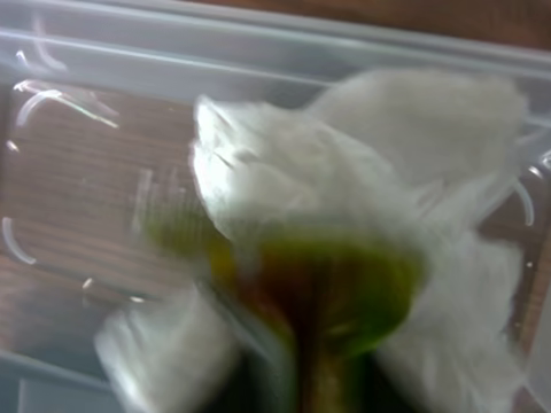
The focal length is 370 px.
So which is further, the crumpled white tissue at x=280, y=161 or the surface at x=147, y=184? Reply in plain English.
For the crumpled white tissue at x=280, y=161 versus the surface at x=147, y=184, the deeper object is the surface at x=147, y=184.
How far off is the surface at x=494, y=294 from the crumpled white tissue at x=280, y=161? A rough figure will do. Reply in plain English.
The actual distance between the crumpled white tissue at x=280, y=161 and the surface at x=494, y=294 is close to 123 mm.
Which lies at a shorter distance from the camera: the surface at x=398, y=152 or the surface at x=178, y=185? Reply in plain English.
Of the surface at x=398, y=152 and the surface at x=178, y=185, the shallower in depth is the surface at x=398, y=152.
